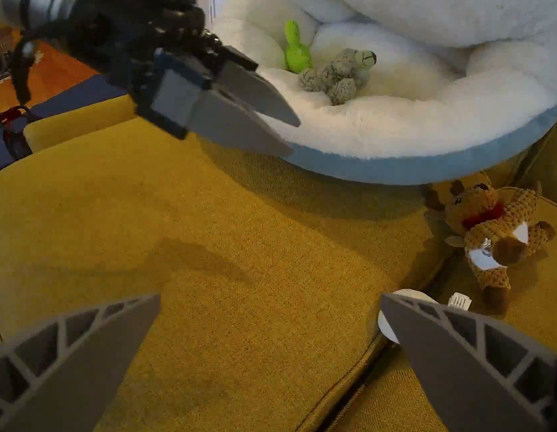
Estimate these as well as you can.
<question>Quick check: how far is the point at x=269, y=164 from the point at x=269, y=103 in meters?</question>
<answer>0.201 m</answer>
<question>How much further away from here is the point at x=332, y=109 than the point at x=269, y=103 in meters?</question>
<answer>0.101 m</answer>
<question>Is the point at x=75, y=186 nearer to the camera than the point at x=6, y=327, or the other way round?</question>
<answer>the point at x=6, y=327</answer>
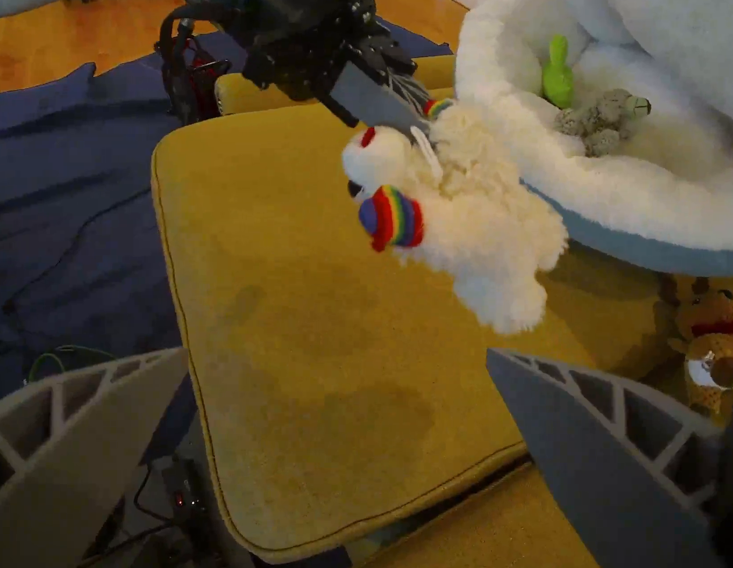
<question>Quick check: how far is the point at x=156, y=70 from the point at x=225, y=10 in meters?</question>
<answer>1.988 m</answer>
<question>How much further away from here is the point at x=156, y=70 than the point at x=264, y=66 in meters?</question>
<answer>1.597 m</answer>
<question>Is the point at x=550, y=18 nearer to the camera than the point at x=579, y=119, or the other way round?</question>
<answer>the point at x=579, y=119</answer>
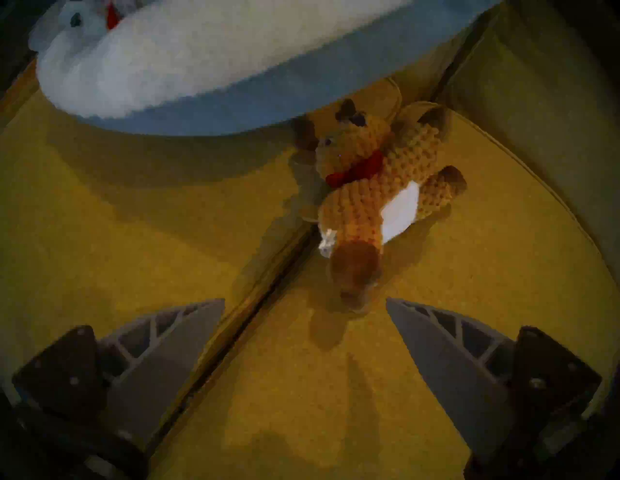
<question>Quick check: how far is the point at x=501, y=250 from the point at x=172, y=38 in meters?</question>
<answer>0.313 m</answer>
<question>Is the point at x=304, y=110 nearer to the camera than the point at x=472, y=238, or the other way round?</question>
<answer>the point at x=304, y=110</answer>
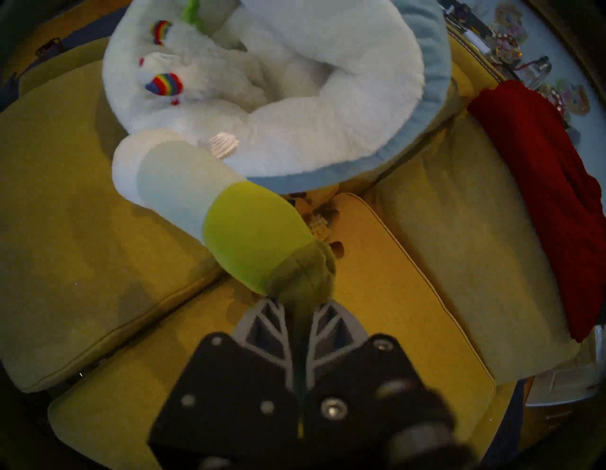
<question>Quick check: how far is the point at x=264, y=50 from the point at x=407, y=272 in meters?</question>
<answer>0.459 m</answer>
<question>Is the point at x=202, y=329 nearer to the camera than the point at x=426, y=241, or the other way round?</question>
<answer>the point at x=202, y=329</answer>
